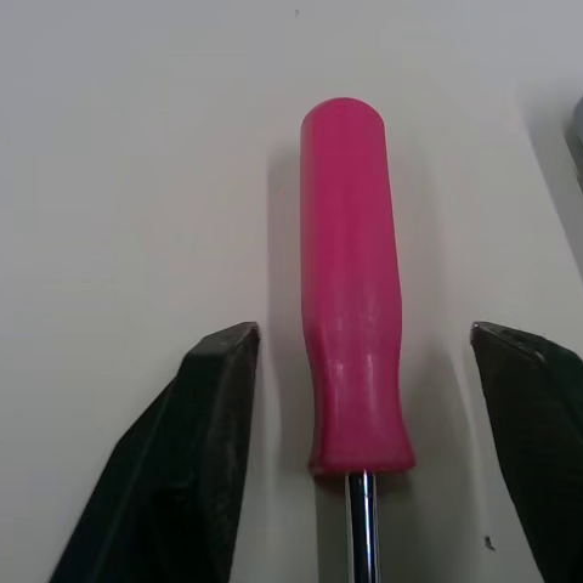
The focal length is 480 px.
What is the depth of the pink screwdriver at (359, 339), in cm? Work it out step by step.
Real size ≈ 1.9 cm
Edges: (305, 342), (401, 338)
Size in pixels = sqrt((401 - 305)^2 + (342 - 338)^2) = 96 px
Depth = focal length * real size / size in pixels = 480 * 1.9 / 96 = 9.5 cm
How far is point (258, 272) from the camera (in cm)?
11.2
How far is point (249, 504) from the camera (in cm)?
8.8
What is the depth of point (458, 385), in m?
0.105
